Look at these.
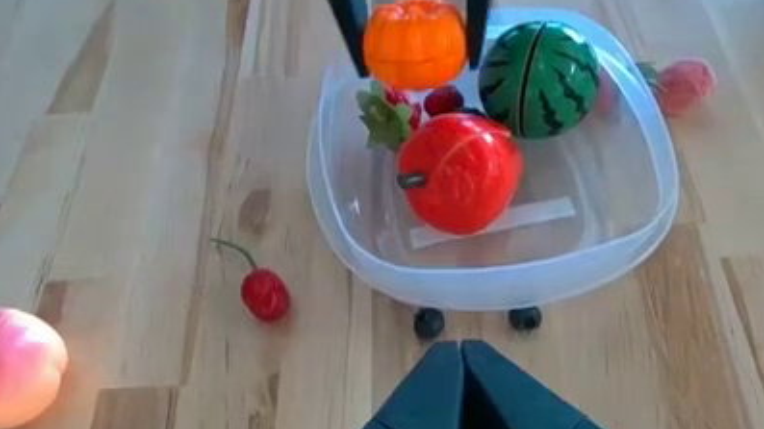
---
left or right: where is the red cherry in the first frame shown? Left
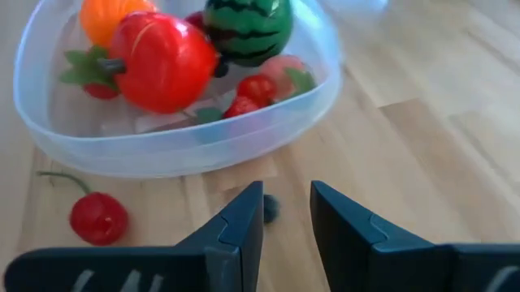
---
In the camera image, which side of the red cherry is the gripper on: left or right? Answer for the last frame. Right
